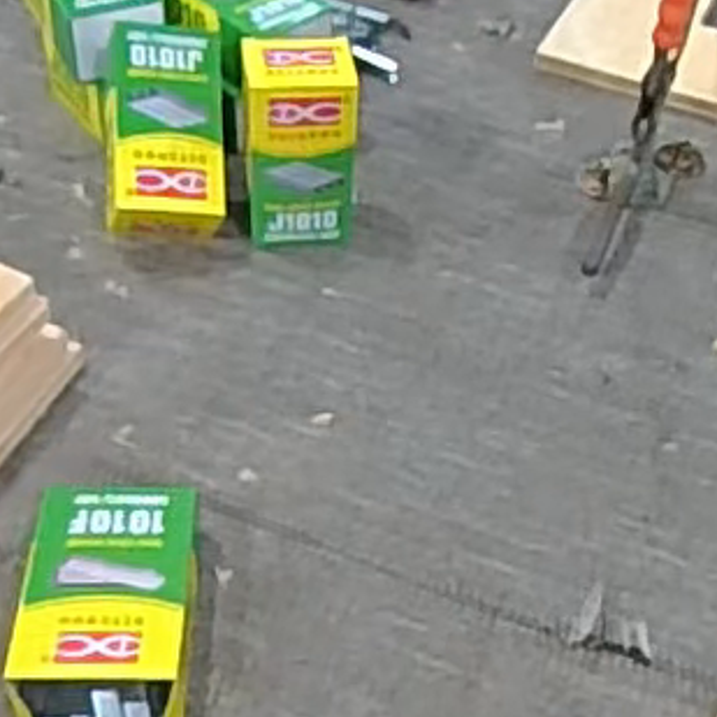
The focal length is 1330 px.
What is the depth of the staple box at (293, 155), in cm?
81.9
